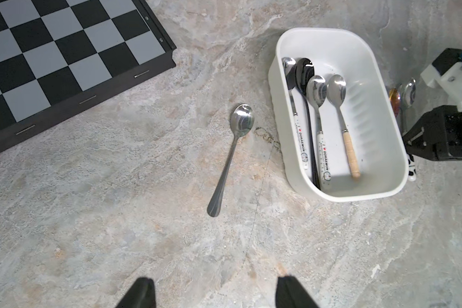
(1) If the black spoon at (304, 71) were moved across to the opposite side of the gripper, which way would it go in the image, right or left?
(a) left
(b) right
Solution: (a) left
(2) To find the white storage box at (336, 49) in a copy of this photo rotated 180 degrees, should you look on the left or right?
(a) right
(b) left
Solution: (b) left
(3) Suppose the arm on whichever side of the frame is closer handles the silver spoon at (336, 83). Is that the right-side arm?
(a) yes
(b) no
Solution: (a) yes
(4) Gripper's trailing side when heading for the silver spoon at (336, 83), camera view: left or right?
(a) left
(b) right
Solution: (a) left
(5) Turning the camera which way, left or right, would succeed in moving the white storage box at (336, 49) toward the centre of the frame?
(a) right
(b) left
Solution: (a) right
